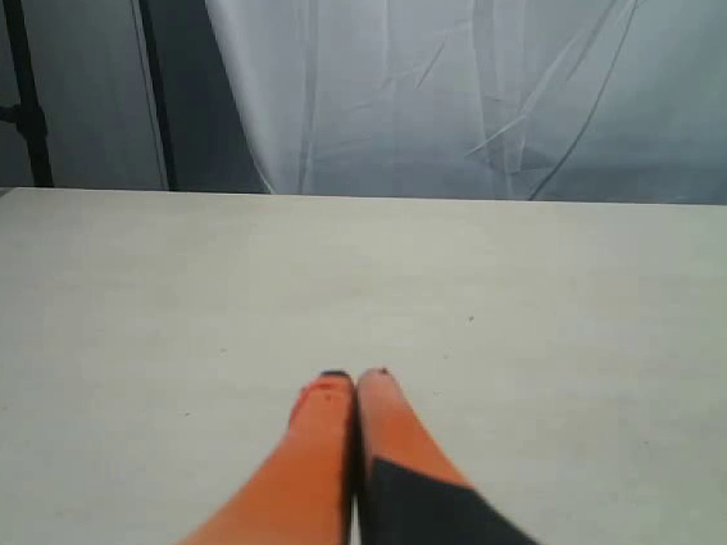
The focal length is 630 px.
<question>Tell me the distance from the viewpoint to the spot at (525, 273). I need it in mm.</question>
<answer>About 529 millimetres</answer>
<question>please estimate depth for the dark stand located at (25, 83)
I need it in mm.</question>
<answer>About 666 millimetres</answer>
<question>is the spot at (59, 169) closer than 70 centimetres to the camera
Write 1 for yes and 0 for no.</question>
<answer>0</answer>
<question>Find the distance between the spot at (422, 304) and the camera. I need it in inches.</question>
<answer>About 19 inches</answer>
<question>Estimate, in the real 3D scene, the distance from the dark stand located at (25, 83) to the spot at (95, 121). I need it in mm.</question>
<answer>About 317 millimetres</answer>
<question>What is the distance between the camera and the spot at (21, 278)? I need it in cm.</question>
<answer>About 51 centimetres</answer>
